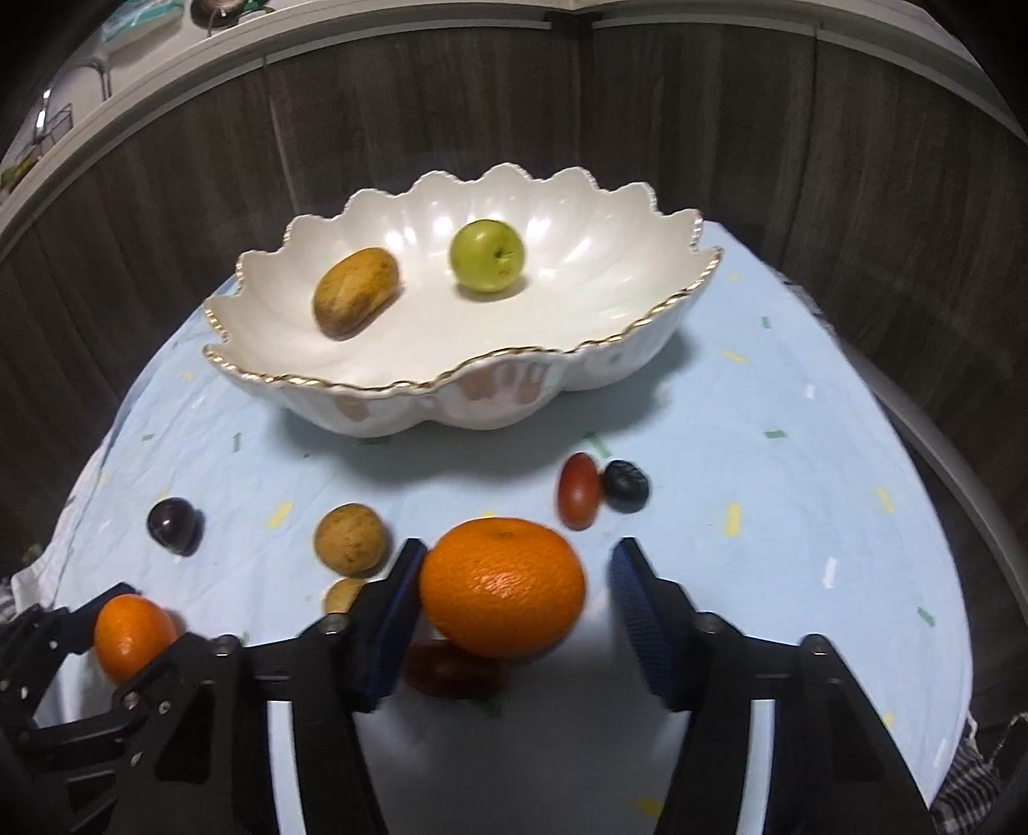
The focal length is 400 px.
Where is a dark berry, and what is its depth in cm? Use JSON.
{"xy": [625, 485], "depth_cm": 14.1}
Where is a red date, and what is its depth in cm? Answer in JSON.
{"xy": [580, 491], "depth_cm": 14.1}
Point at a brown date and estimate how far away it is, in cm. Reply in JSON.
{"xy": [450, 668], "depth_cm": 10.0}
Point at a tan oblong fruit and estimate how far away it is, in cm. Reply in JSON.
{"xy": [355, 293], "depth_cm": 21.5}
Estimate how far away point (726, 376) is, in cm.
19.3
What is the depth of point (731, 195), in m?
0.34
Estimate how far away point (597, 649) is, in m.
0.11
